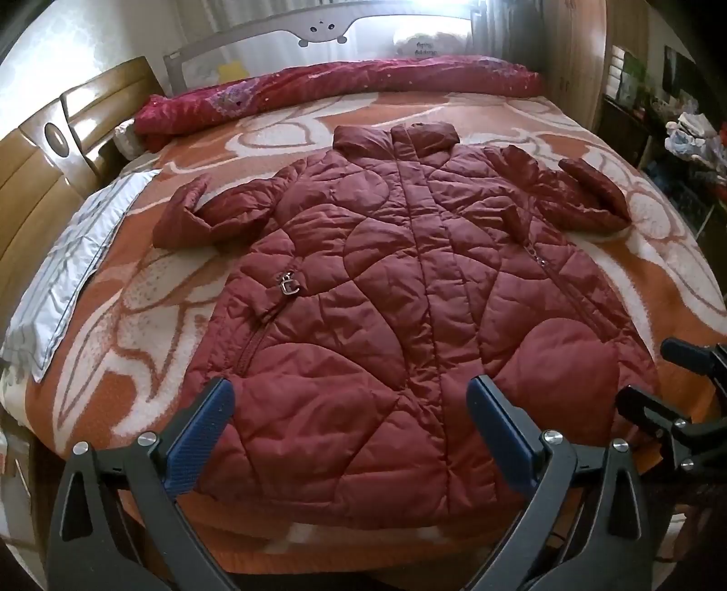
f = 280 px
> Which object, point [462, 106] or the rolled red quilt @ [317, 91], has more distance to the camera?
the rolled red quilt @ [317, 91]
> How far from the dark red quilted jacket @ [386, 282] is the rolled red quilt @ [317, 91]?
93.3 centimeters
> Point [473, 82] farther than the dark red quilted jacket @ [386, 282] by?
49.6 centimeters
> closer to camera: point [186, 161] or point [324, 337]?
point [324, 337]
> What's the distance to point [320, 271] from the camera position?
31.2 centimeters
> Point [430, 137] — depth?
46.8 centimeters
